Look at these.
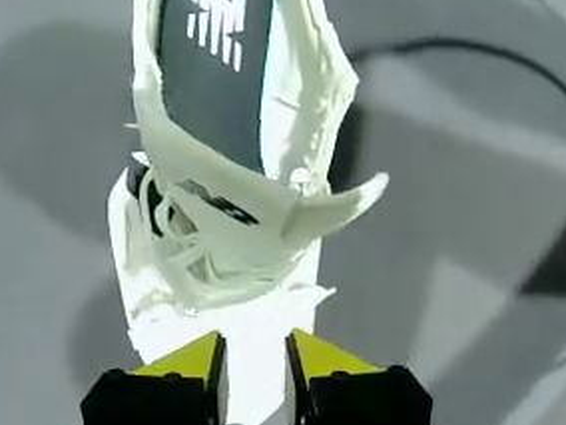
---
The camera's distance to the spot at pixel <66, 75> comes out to 0.218 m.
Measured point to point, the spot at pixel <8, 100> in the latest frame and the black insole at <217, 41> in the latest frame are 0.136 m apart.
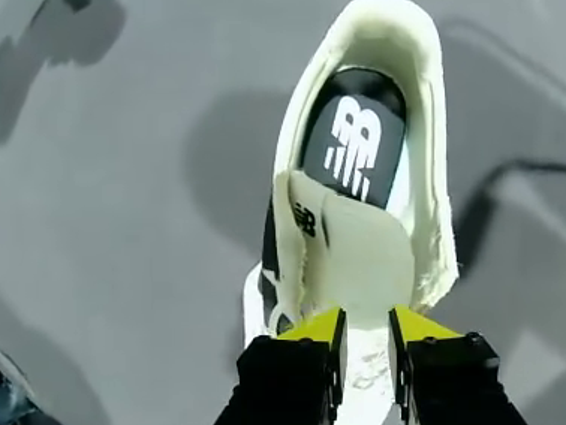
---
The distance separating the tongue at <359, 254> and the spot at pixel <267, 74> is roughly 0.167 m.
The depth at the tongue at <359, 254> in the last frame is 0.118 m.
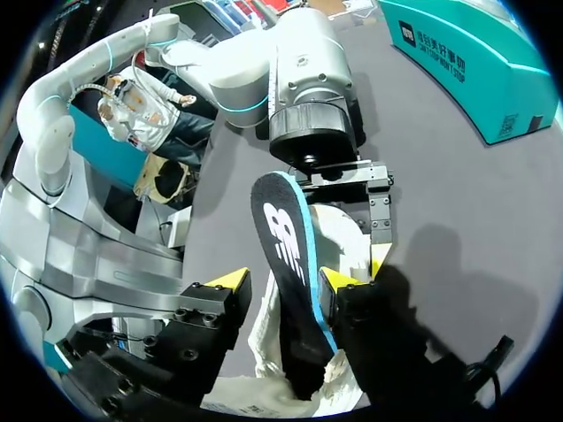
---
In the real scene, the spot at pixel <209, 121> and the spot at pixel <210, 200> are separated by 1.157 m, point to point.
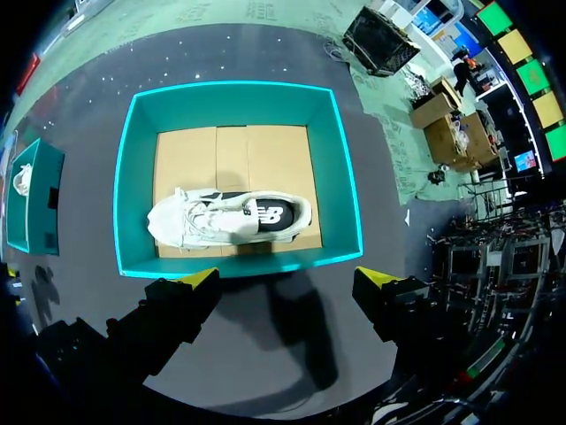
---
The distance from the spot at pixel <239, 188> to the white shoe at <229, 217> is 0.110 m.
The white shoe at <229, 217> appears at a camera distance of 0.272 m.
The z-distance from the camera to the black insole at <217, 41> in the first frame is 0.199 m.
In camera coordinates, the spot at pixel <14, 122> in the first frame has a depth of 0.213 m.
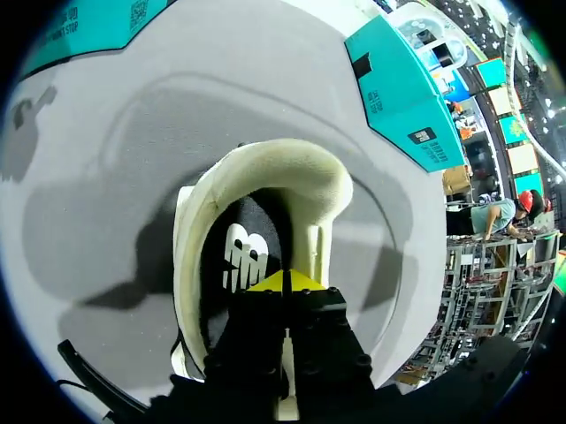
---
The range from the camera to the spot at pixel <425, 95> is 0.188 m.
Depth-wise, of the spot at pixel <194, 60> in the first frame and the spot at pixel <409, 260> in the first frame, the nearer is the spot at pixel <194, 60> in the first frame.
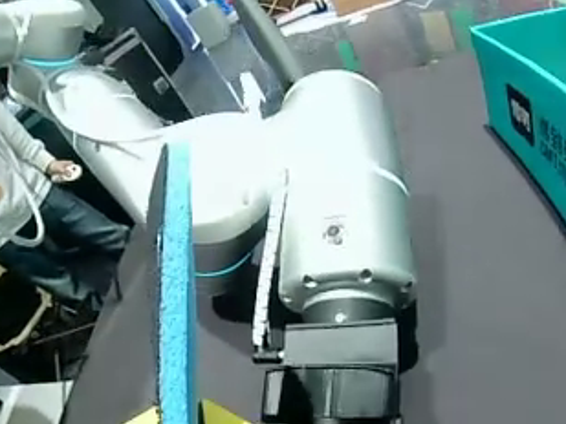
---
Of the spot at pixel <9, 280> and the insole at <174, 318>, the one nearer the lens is the insole at <174, 318>.
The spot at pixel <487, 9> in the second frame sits 0.195 m from the camera.
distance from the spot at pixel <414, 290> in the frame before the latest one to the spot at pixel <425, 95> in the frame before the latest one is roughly 0.417 m
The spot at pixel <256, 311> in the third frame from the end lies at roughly 0.342 m from the camera.
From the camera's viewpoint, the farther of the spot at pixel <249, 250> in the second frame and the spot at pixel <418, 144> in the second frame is the spot at pixel <249, 250> in the second frame.
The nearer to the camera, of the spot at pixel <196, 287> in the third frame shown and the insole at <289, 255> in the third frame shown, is the spot at pixel <196, 287> in the third frame shown.
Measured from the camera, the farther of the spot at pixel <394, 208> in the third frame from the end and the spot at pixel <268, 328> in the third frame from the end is the spot at pixel <394, 208> in the third frame from the end.
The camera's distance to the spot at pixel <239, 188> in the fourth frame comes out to 0.367 m.
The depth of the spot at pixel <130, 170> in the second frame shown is 0.244 m.
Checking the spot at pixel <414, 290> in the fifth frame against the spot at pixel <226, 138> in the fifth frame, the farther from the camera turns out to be the spot at pixel <414, 290> in the fifth frame.
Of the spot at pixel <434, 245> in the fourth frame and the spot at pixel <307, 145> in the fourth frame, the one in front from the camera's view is the spot at pixel <307, 145> in the fourth frame.
